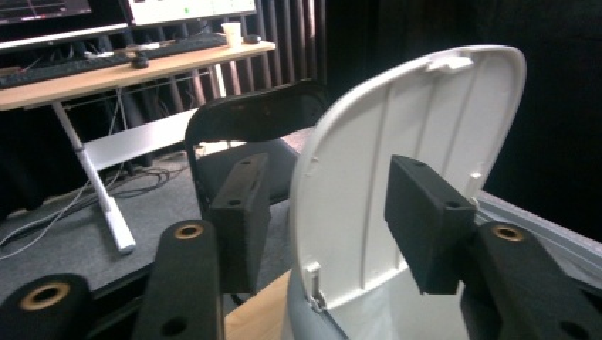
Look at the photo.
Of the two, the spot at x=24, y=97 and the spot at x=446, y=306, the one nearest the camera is the spot at x=446, y=306.
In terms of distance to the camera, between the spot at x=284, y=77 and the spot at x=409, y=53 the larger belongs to the spot at x=284, y=77.
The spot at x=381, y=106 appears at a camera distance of 13.3 cm.
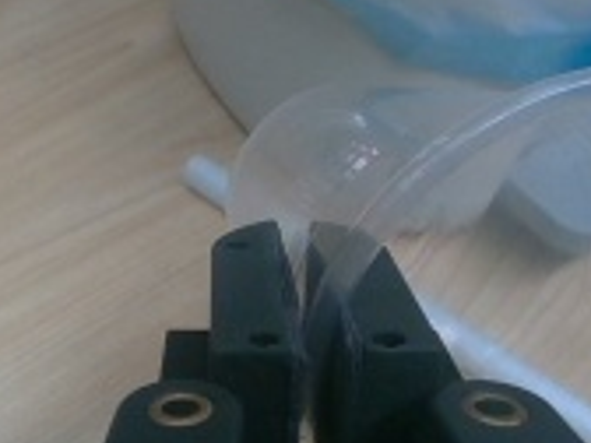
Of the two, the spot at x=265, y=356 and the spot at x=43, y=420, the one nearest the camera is the spot at x=265, y=356.
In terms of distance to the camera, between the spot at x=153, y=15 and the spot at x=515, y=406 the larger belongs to the spot at x=153, y=15.
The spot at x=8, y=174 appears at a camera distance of 26.7 cm.
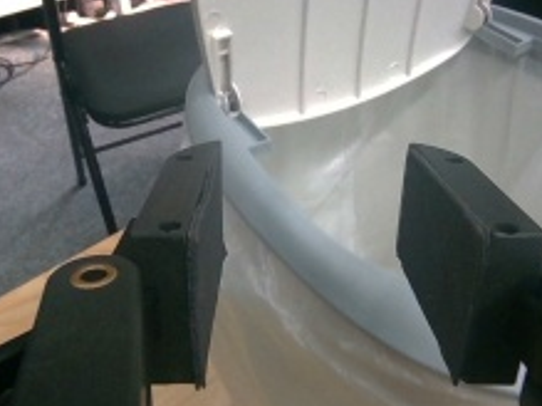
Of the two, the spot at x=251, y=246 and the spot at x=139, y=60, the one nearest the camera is the spot at x=251, y=246.
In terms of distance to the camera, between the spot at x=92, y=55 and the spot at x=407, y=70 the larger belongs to the spot at x=92, y=55.
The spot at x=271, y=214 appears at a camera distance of 16.4 cm.
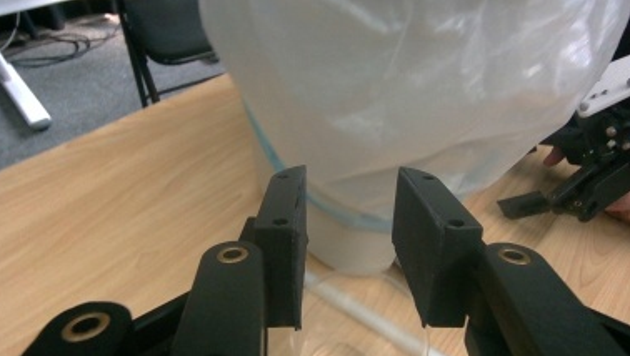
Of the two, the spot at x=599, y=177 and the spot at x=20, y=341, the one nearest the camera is the spot at x=20, y=341.
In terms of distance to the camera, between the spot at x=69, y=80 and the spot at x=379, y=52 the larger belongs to the spot at x=69, y=80.
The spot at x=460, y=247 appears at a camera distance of 7.5 cm.
